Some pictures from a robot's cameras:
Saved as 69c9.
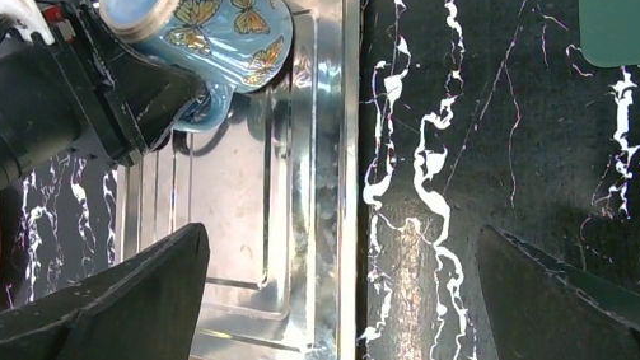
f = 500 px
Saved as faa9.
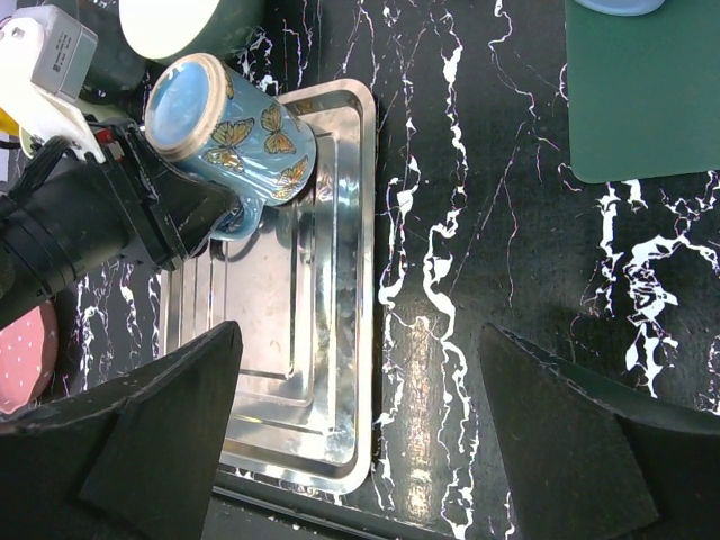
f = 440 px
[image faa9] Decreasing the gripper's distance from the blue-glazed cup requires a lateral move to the left.
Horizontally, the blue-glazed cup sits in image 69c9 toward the left.
